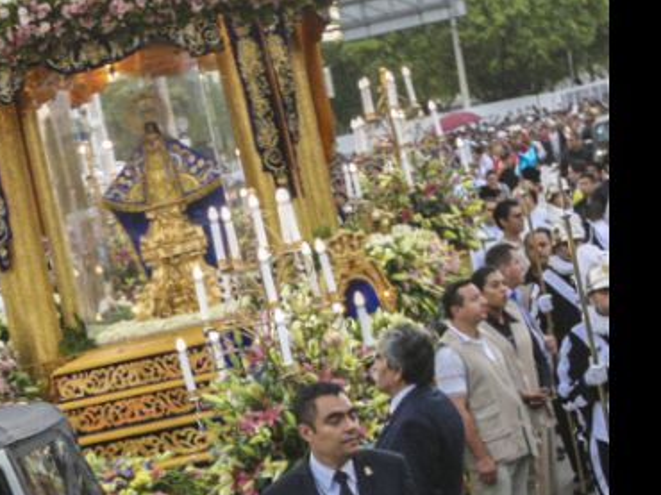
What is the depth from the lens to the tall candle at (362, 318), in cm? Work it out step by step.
Edge pixels: (356, 290), (371, 346)
Actual size parallel to the image plane ~ 36.0 cm
Size in the image = sqrt((371 - 356)**2 + (346 - 290)**2) = 58 px
Focal length ~ 2020 px
Depth = focal length * actual size / size in the image = 2020 * 36.0 / 58 = 1253.8 cm
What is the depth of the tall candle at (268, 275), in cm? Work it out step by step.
Edge pixels: (262, 247), (272, 304)
Actual size parallel to the image plane ~ 34.0 cm
Size in the image = sqrt((272 - 262)**2 + (304 - 247)**2) = 58 px
Depth = focal length * actual size / size in the image = 2020 * 34.0 / 58 = 1184.1 cm
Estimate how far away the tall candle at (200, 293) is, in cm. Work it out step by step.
Edge pixels: (195, 262), (205, 317)
Actual size parallel to the image plane ~ 35.8 cm
Size in the image = sqrt((205 - 195)**2 + (317 - 262)**2) = 56 px
Depth = focal length * actual size / size in the image = 2020 * 35.8 / 56 = 1291.4 cm
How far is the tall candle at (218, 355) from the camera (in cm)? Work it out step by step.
Edge pixels: (212, 328), (224, 374)
Actual size parallel to the image plane ~ 29.9 cm
Size in the image = sqrt((224 - 212)**2 + (374 - 328)**2) = 48 px
Depth = focal length * actual size / size in the image = 2020 * 29.9 / 48 = 1258.3 cm
